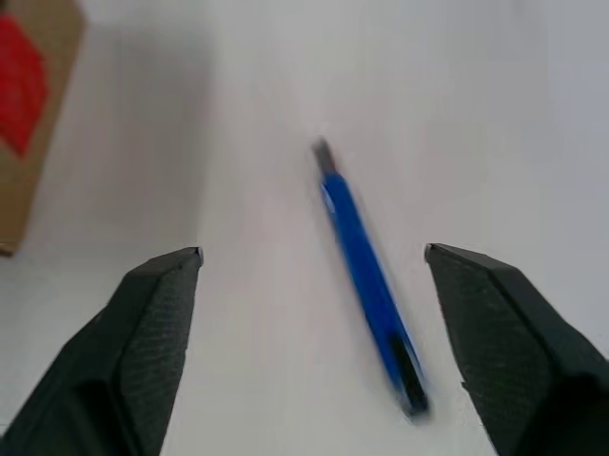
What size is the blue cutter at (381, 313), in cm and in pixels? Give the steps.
Real size ≈ 13.5 cm
Edges: (314, 144), (421, 414)
Apparent size = √((421 − 314)² + (414 − 144)²) = 290 px
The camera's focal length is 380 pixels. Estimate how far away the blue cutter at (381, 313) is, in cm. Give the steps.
Depth = focal length × real size / apparent size = 380 × 13.5 / 290 = 17.7 cm
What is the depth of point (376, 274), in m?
0.169
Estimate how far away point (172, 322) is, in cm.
7.8
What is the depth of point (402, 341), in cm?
15.9
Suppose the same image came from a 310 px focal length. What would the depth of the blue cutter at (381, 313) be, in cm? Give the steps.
Depth = focal length × real size / apparent size = 310 × 13.5 / 290 = 14.4 cm
